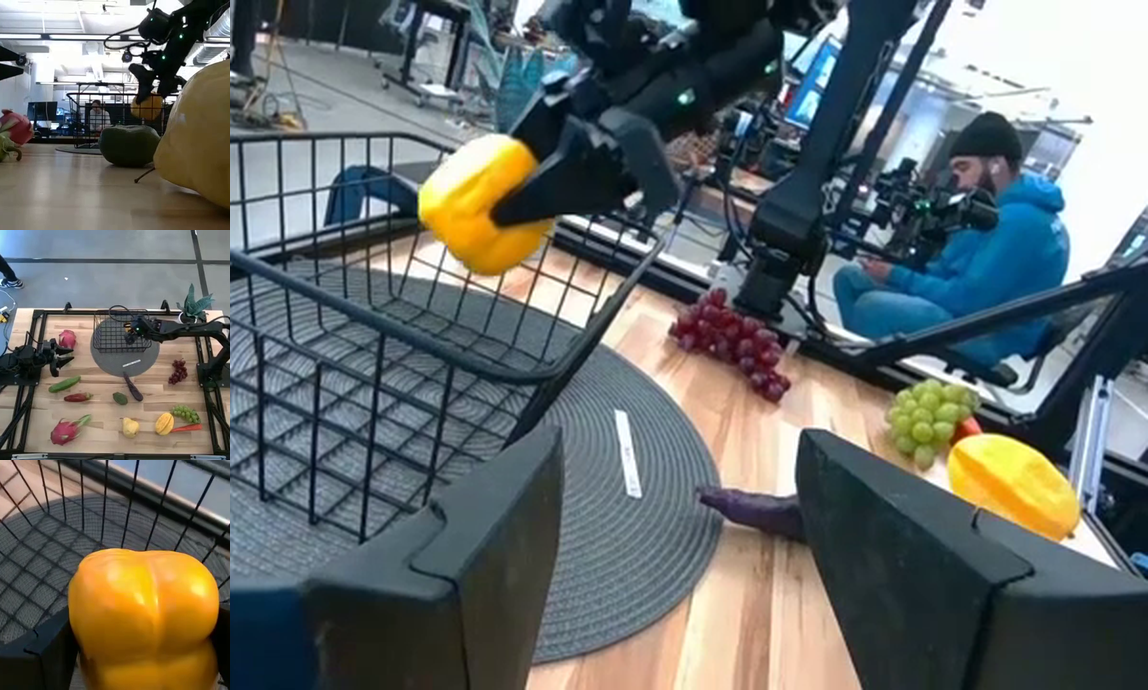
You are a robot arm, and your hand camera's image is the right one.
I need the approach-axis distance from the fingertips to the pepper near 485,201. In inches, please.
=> Approx. 8.7 in
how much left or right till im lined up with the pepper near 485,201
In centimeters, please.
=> Left 8.7 cm
